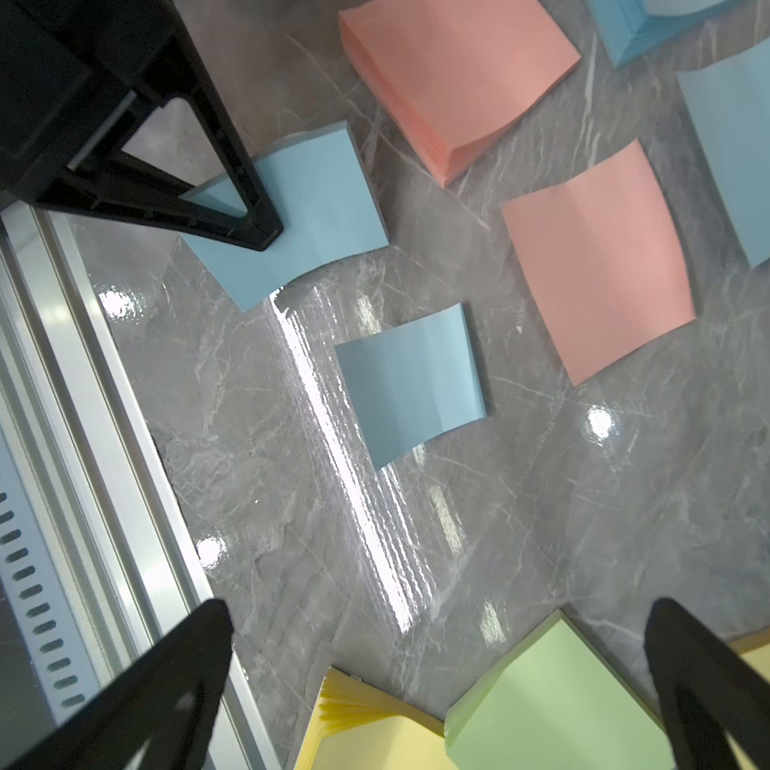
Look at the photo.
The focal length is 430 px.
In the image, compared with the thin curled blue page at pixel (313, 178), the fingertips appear lower.
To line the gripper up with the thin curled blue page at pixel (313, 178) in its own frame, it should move 5.2 cm to the left and 7.7 cm up.
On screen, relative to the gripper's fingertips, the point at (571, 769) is lower.
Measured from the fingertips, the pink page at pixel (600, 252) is 15.8 cm away.
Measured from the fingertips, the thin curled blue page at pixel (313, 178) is 15.7 cm away.
